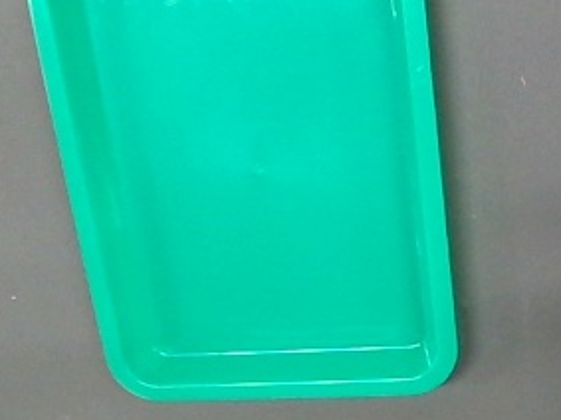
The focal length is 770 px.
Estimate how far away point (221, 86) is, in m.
0.533
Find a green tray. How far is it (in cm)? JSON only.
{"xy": [429, 127], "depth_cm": 49.0}
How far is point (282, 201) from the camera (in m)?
0.548
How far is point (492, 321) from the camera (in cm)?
55.0
